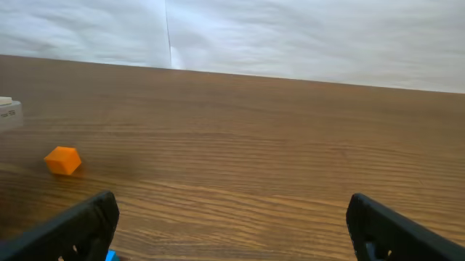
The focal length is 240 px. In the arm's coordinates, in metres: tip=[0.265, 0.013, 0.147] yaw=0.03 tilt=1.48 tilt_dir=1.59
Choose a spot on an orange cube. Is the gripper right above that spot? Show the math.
Orange cube: pixel (62, 159)
Spot straight below the gripper: below the image
Offset right in the image ≈ -0.218 m
Offset up in the image ≈ 0.167 m
Image right, in the arm's axes = (cos(yaw), sin(yaw)) = (cos(0.03), sin(0.03)) = (1.000, 0.030)
Image up, in the arm's axes = (-sin(yaw), cos(yaw)) = (-0.030, 1.000)
Move = offset right · image right + offset up · image up = -0.218 · (1.000, 0.030) + 0.167 · (-0.030, 1.000) = (-0.223, 0.160) m
Goal = tip + move = (0.265, 0.013) + (-0.223, 0.160) = (0.042, 0.173) m
Length of the move = √((-0.223)² + 0.160²) = 0.274 m
Lined up (within 0.02 m)? 0.274 ≥ 0.02, so no
